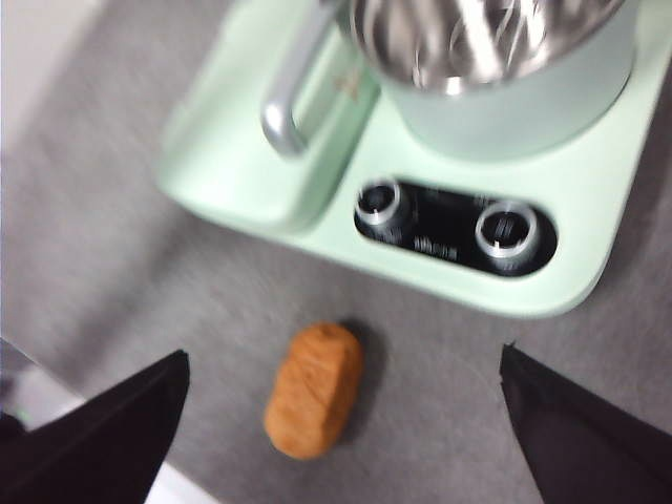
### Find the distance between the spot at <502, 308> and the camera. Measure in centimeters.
27.3cm

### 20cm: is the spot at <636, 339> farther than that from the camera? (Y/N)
Y

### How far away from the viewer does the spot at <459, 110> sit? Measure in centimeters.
25.6cm

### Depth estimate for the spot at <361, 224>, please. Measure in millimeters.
327mm

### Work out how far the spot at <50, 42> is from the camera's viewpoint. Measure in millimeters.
752mm

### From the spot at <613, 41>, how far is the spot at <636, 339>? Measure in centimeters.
16.9cm

